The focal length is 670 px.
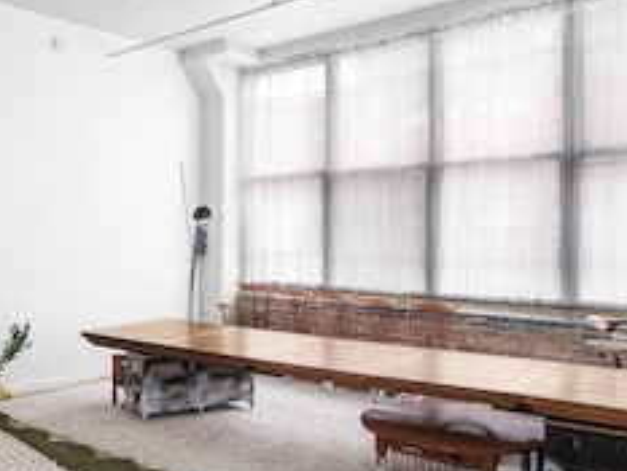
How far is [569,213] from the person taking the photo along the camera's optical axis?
19.9 feet

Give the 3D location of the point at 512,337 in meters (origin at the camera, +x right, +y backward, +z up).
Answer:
(1.62, -6.07, -0.88)

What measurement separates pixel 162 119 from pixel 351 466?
4.78m

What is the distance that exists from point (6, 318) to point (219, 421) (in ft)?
7.74

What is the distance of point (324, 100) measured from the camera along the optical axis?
7.64 m

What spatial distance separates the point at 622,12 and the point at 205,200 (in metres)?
4.59

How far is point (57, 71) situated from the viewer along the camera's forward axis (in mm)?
6416

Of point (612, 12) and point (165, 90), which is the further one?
point (165, 90)

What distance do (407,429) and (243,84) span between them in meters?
5.40

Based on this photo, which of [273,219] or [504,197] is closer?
[504,197]

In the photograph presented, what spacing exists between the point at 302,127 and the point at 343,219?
121cm

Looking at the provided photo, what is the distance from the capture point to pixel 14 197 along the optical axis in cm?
602

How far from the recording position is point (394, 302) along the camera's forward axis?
6633mm

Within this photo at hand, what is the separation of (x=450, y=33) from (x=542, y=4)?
2.77ft

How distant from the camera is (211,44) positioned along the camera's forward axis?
24.9 ft

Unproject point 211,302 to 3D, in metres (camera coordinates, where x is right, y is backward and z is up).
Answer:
(-1.32, -7.99, -0.82)

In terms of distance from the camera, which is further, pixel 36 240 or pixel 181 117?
pixel 181 117

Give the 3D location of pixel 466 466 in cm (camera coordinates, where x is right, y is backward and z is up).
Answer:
(81, -390, -130)

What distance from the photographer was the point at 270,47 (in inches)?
313

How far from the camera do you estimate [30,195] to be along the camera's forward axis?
616 centimetres

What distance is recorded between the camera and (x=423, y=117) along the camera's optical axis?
6903 mm
